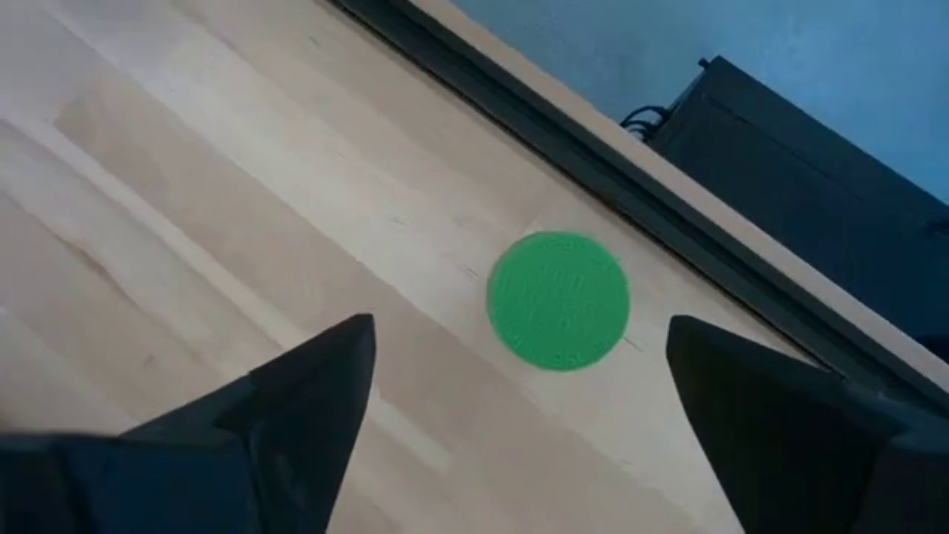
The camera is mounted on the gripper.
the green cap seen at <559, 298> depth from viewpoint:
0.151 m
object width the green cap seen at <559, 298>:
0.045 m
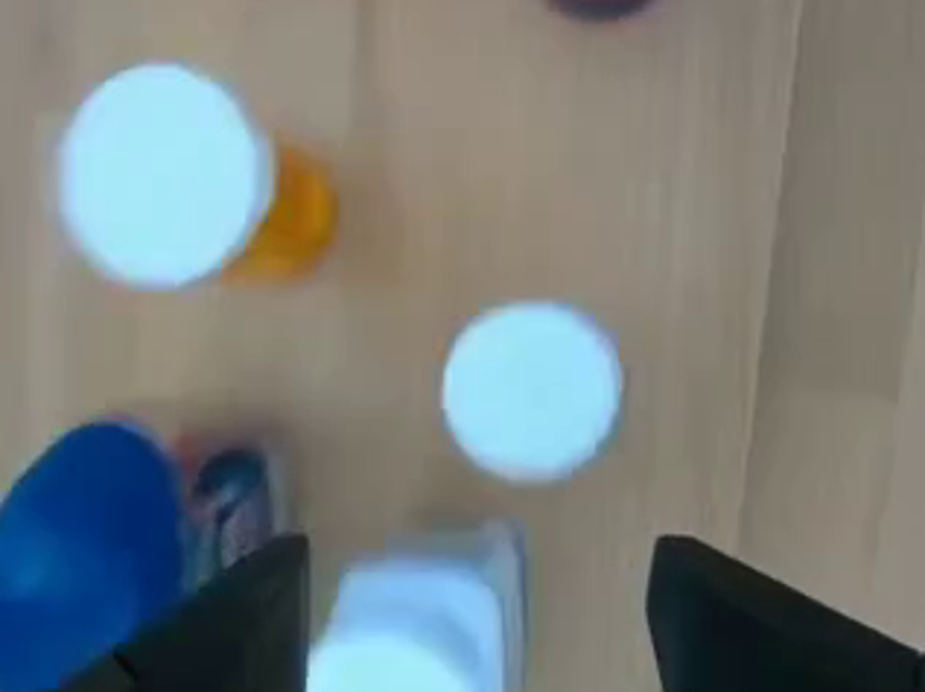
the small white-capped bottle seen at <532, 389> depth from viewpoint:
0.179 m
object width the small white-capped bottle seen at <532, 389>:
0.034 m
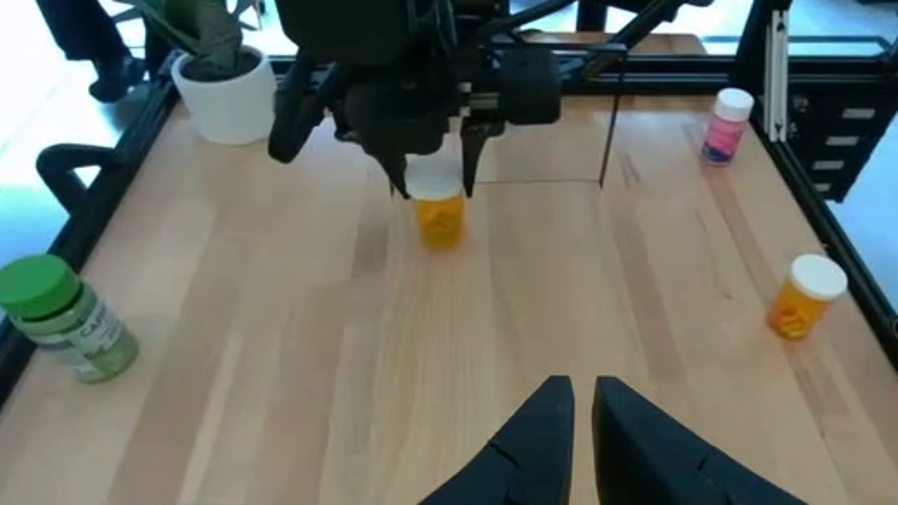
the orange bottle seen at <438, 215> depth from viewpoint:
0.457 m
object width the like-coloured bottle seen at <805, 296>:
0.044 m
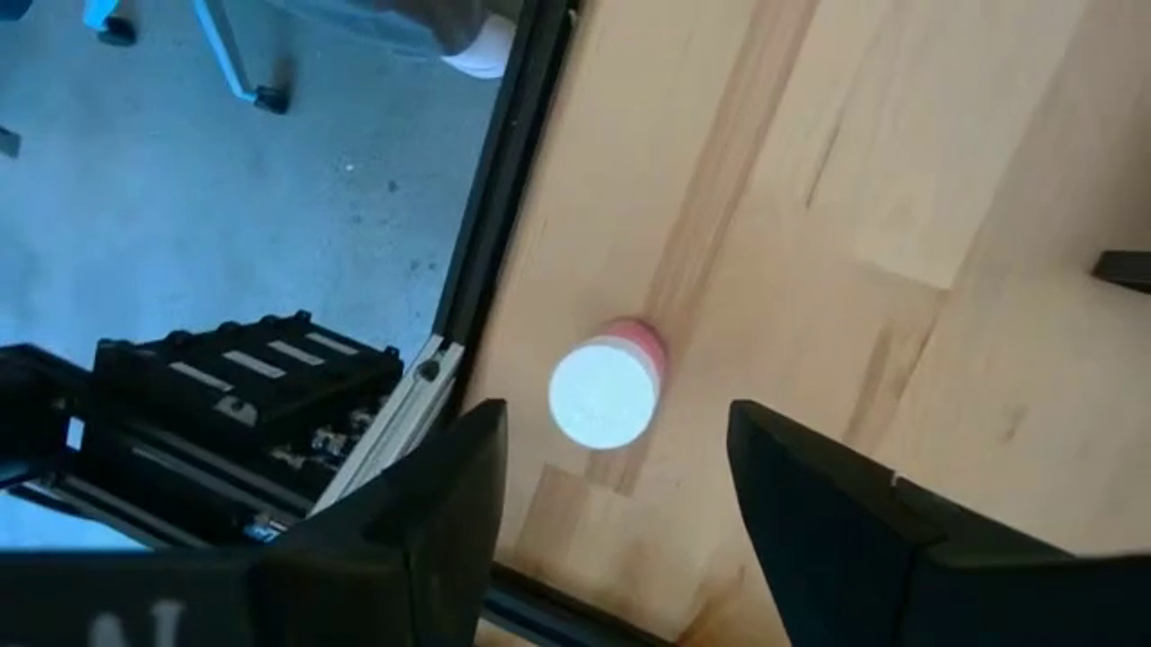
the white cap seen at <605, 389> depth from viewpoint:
0.208 m
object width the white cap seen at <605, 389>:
0.041 m
